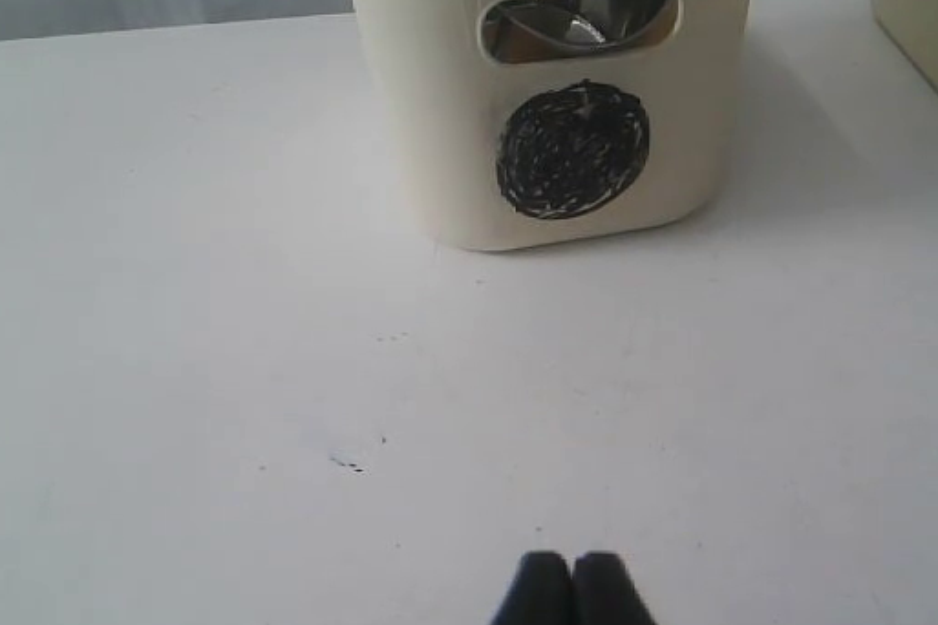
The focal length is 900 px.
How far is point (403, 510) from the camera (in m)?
0.302
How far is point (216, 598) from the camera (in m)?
0.279
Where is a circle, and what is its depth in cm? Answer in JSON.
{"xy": [573, 150], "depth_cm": 37.8}
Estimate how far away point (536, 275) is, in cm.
40.4
